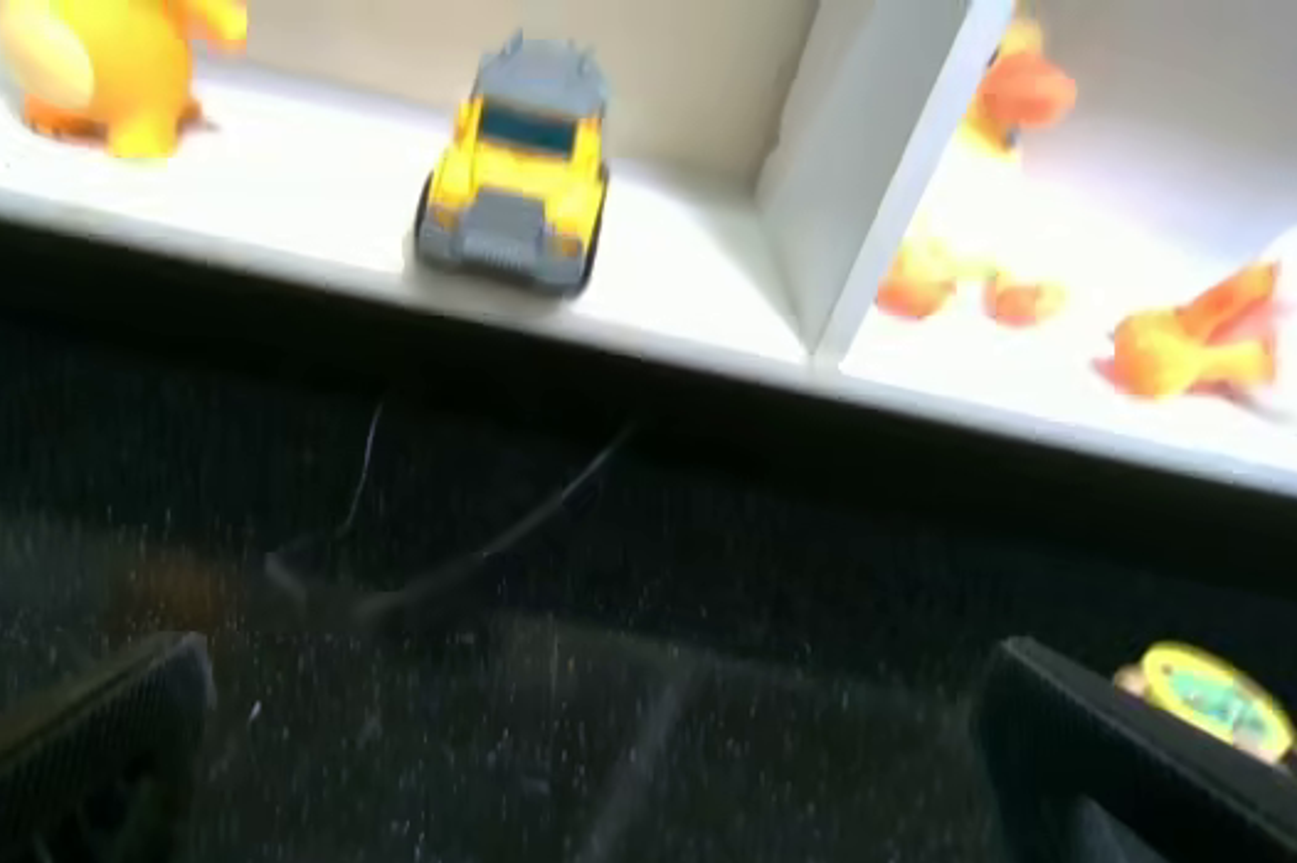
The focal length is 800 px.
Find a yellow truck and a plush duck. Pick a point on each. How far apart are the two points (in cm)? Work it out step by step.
Yellow truck: pixel (516, 186), depth ~ 25.3 cm
Plush duck: pixel (99, 60), depth ~ 27.9 cm
Gap across the image ~ 15.7 cm
Depth gap = 27.9 - 25.3 = 2.6 cm
Distance = sqrt(gap across the image**2 + depth gap**2) = sqrt(15.7**2 + 2.6**2) = 15.9 cm
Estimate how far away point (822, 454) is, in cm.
42.5
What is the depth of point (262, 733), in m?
0.237
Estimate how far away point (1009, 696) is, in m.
0.089
